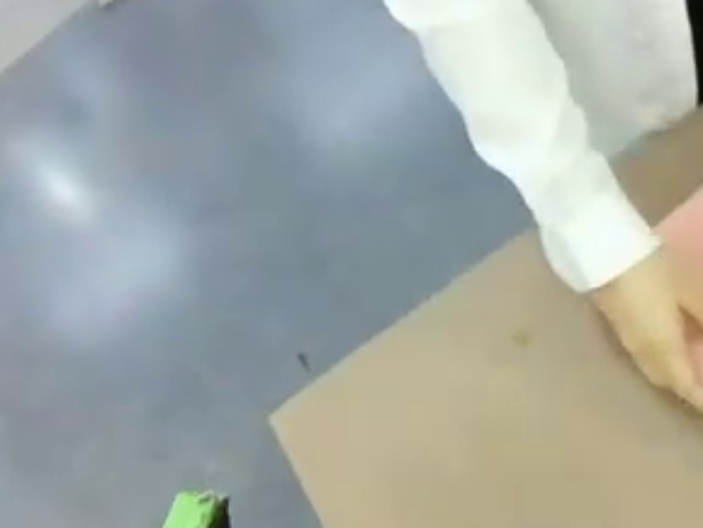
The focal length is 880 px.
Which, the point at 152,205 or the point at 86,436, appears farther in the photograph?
the point at 152,205

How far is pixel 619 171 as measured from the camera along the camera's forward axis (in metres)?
0.88

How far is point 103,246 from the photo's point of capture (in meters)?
2.49

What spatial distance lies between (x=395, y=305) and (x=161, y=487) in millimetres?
688

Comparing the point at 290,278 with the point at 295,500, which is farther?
the point at 290,278

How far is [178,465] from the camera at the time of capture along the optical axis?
198.6cm

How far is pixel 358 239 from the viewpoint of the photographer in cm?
212.0

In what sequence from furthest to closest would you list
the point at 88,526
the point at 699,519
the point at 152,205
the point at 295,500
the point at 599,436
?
the point at 152,205 → the point at 88,526 → the point at 295,500 → the point at 599,436 → the point at 699,519

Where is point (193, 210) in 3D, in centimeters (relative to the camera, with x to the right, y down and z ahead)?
(-43.8, -14.6, 240.9)

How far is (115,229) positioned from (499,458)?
1.93m

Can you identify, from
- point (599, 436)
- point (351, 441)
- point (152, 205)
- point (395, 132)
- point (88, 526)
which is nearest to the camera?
point (599, 436)

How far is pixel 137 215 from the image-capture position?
98.36 inches

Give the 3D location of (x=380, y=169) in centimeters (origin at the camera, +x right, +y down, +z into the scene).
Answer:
(7.1, -23.8, 221.2)

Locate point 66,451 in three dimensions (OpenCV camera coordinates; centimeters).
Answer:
(-73.5, 47.0, 214.7)

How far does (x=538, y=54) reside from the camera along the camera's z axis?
690mm

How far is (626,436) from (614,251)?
17.3 centimetres

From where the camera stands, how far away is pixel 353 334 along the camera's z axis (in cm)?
198.0

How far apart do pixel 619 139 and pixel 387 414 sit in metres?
0.38

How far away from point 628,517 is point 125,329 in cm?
179.1

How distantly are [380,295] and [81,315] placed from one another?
2.952ft

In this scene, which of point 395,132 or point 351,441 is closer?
point 351,441

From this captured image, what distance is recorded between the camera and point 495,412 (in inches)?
31.43

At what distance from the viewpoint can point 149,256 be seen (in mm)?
2383
